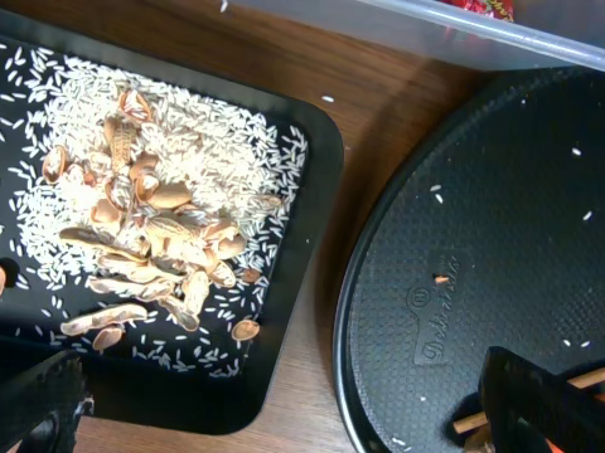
Camera-to-pixel column 475, row 69 range? (Unit: millimetres) Tell me briefly. Depth: 242 millimetres.
I'm wondering how far pixel column 409, row 422 is from pixel column 503, row 269. (Unit: millimetres) Tell me briefly. I get 127 millimetres.
Compute the depth of pixel column 409, row 422 in camera coordinates. (Unit: millimetres) Tell me briefly. Depth: 295 millimetres.
What's the distance to pixel column 377, row 214 from the camera position? (Unit: millimetres) Tell me briefly. That's 245 millimetres.
Give the depth of pixel column 383, row 237 relative to the camera. (Unit: millimetres) Tell me briefly. Looks like 254 millimetres.
how far away is pixel column 377, row 214 from pixel column 536, row 92
(Unit: millimetres) Tell me briefly. It's about 118 millimetres.
From where this photo was taken, how far away is pixel column 472, row 160? (Unit: millimetres) Tell me briefly. 251 millimetres, roughly.
